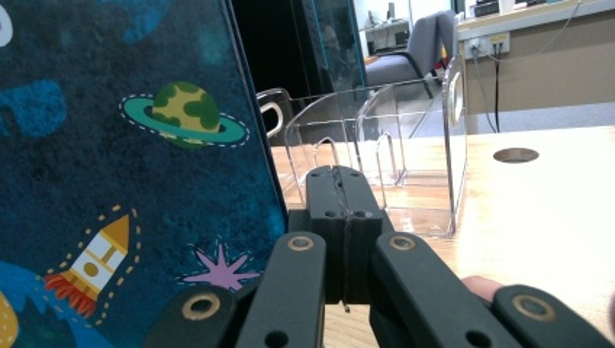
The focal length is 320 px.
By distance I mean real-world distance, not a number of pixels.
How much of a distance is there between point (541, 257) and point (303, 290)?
27.2 centimetres

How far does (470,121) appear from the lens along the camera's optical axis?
1.485 m

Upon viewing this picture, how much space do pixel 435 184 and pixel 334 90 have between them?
128.2 centimetres

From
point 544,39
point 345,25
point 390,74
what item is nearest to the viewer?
point 544,39

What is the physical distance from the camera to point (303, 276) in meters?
0.059

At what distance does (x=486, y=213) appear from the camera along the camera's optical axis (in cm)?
31.5

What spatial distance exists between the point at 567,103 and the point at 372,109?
141.2 cm

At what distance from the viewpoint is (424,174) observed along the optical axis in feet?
1.349

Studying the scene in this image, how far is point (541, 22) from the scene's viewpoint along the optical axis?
122.0cm

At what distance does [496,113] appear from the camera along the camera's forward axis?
1418mm

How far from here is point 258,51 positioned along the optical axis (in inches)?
54.34

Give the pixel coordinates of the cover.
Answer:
(109, 145)

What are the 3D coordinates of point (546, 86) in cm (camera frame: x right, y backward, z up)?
(99.2, -129.6, 36.2)

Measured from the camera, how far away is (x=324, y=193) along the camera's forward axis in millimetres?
91

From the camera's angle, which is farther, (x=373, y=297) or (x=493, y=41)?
(x=493, y=41)

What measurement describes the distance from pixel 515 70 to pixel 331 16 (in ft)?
2.860

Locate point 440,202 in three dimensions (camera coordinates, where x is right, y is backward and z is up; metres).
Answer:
(0.148, -0.349, -0.032)

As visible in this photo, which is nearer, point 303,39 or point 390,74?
point 303,39
